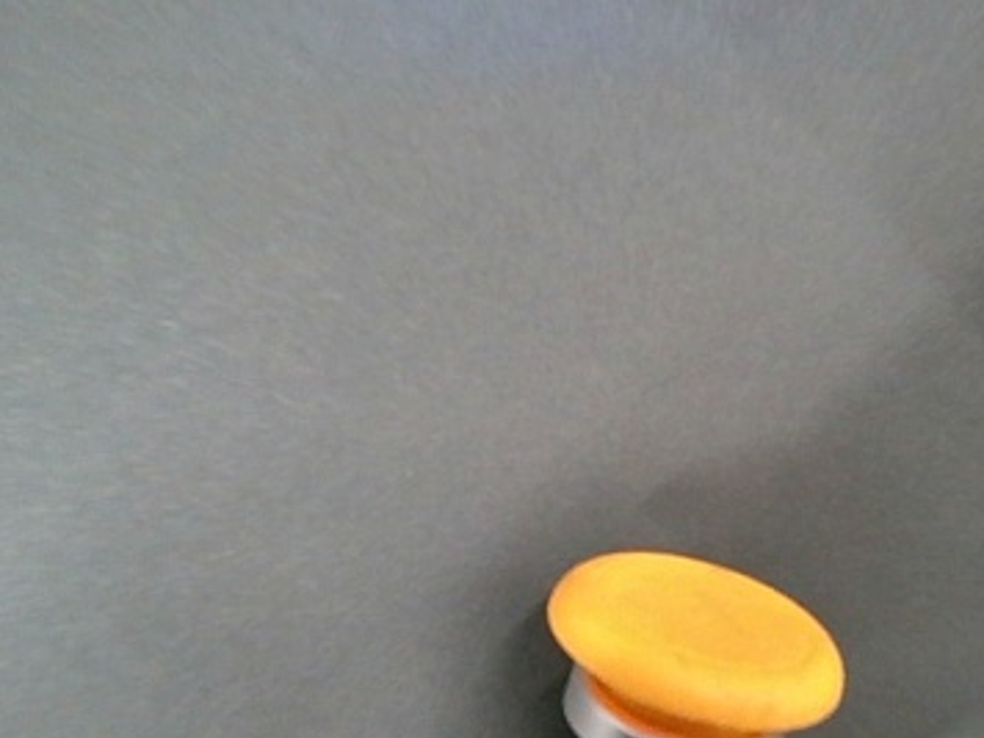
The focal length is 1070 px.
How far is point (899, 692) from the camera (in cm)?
17.9
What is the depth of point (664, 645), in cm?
13.3
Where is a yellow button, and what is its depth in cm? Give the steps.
Position in the image: (686, 645)
Endpoints: (552, 601), (838, 696)
Apparent size = sqrt((838 - 552)**2 + (696 - 601)**2) = 301 px
Physical size ~ 3.8 cm
Depth = focal length * physical size / apparent size = 1070 * 3.8 / 301 = 13.5 cm
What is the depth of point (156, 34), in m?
0.142
